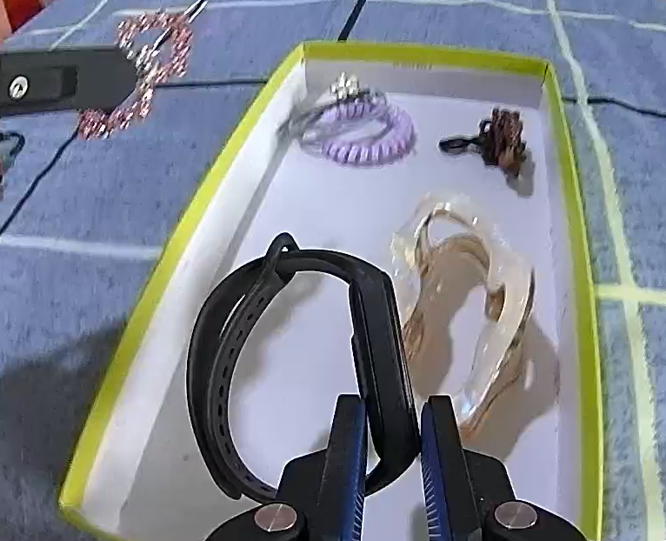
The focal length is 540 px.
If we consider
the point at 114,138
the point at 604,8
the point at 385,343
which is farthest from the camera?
the point at 604,8

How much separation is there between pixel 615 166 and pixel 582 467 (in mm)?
178

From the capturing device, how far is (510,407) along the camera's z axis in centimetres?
17.3

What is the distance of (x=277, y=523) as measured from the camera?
0.073 meters

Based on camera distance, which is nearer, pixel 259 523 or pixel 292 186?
pixel 259 523

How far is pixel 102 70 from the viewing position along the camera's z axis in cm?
13.8

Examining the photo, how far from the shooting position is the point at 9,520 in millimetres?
159

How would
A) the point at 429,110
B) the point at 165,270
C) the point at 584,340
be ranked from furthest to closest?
1. the point at 429,110
2. the point at 165,270
3. the point at 584,340

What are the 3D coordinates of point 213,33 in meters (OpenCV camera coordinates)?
(-0.104, -0.197, 0.410)

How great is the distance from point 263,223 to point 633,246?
6.68 inches

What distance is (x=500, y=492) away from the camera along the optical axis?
0.080m

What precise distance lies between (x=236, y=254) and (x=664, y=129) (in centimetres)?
25.6

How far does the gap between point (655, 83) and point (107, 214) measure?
1.174 feet

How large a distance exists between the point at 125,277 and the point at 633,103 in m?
0.312

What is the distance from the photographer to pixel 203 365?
0.414 feet

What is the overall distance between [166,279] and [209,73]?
0.728ft

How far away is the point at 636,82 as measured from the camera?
1.015 feet

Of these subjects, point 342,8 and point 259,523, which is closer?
point 259,523

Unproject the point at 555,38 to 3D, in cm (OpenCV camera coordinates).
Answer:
(16.6, -18.0, 35.8)

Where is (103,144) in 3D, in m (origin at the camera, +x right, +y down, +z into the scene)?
(-0.148, -0.080, 0.314)

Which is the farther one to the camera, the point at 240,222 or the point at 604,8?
the point at 604,8

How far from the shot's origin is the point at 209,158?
28.8 cm

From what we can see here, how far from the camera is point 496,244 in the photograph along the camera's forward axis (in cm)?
16.8
